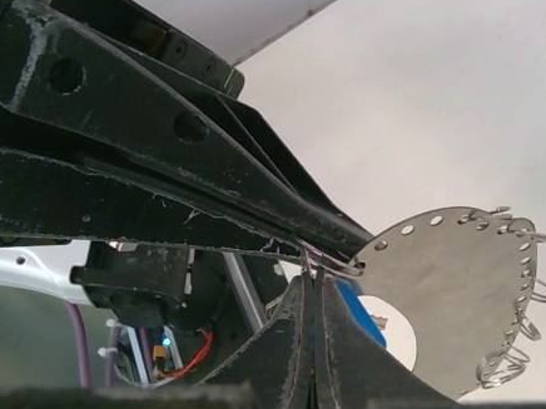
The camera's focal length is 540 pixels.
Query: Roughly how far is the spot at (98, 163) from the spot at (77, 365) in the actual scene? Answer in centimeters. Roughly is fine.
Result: 46
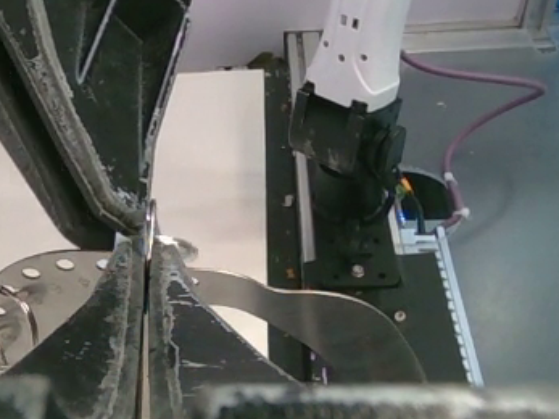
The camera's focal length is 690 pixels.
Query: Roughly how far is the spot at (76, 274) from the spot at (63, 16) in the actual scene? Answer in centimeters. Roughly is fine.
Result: 6
